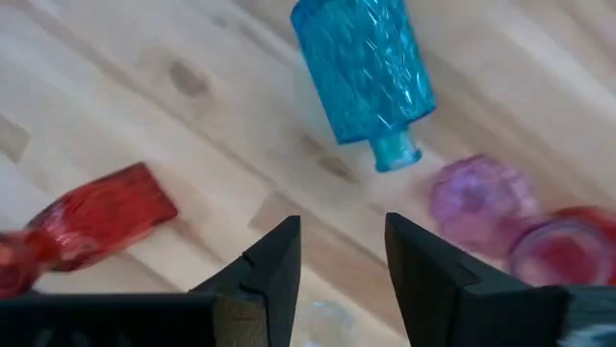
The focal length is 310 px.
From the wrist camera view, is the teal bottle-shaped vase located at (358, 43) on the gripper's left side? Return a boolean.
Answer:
false
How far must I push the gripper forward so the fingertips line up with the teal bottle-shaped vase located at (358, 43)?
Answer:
That'd be 0.079 metres.
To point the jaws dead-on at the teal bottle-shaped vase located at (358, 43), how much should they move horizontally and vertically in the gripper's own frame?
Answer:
It's 0.012 metres to the right and 0.062 metres up in the gripper's frame.
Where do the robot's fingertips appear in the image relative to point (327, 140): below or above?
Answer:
The robot's fingertips appear below point (327, 140) in the image.
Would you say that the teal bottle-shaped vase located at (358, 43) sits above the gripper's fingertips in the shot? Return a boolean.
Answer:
True.
